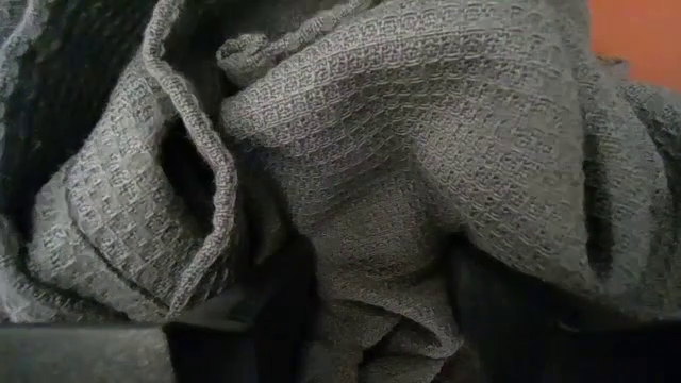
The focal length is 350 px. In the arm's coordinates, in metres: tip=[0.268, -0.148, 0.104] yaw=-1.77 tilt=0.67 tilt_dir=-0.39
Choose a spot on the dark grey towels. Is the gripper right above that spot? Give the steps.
Dark grey towels: pixel (404, 160)
Spot straight below the gripper: (375, 255)
Gap right in the image ≈ -0.001 m
Gap up in the image ≈ 0.017 m
Image right, in the arm's axes = (cos(yaw), sin(yaw)) = (cos(-1.77), sin(-1.77)) = (-0.198, -0.980)
Image up, in the arm's axes = (-sin(yaw), cos(yaw)) = (0.980, -0.198)
Move = gap right · image right + gap up · image up = -0.001 · (-0.198, -0.980) + 0.017 · (0.980, -0.198) = (0.017, -0.002) m
Target = tip + move = (0.268, -0.148) + (0.017, -0.002) = (0.285, -0.150) m
Distance to move = √(0.017² + (-0.002)²) = 0.017 m
Lined up (within 0.02 m)? 0.017 < 0.02, so yes
